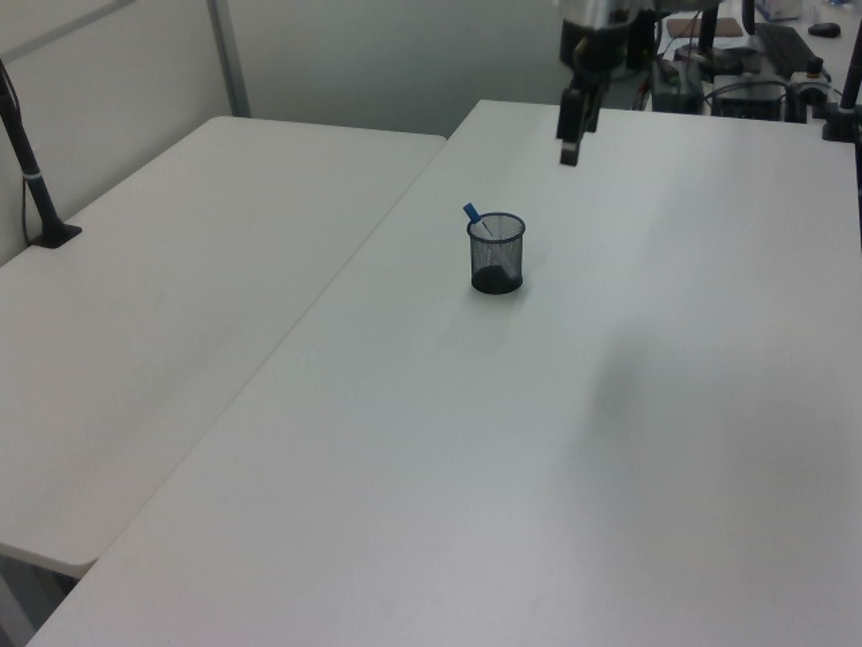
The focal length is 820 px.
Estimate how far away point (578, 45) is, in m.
0.924
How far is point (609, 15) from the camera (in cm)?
88.7
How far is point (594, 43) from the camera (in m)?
0.915
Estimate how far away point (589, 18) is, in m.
0.892
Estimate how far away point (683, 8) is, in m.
0.799
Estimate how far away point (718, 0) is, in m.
0.781
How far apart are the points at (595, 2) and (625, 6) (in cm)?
3.4
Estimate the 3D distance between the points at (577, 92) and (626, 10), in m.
0.099
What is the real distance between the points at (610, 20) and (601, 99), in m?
0.149
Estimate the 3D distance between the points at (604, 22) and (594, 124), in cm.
18.7
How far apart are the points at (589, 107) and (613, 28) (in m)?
0.089
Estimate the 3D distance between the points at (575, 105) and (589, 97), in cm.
3.8
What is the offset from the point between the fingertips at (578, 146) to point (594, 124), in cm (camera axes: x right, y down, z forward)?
2.5, -3.2, 2.0
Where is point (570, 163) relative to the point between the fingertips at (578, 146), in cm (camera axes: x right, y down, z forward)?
-1.7, 3.1, -4.3
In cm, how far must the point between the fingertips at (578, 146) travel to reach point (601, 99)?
6.4
